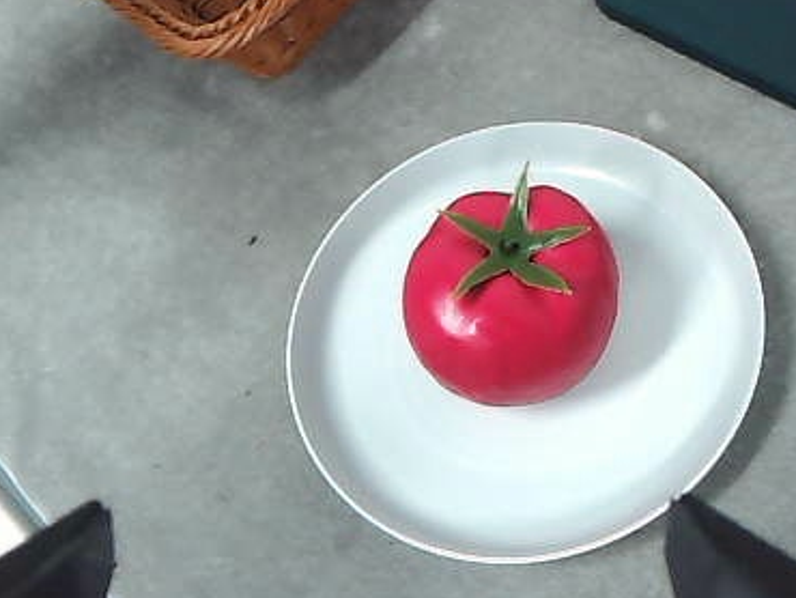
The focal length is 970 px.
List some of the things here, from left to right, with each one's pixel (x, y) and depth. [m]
white plate: [444, 474], 0.372 m
red tomato: [508, 300], 0.327 m

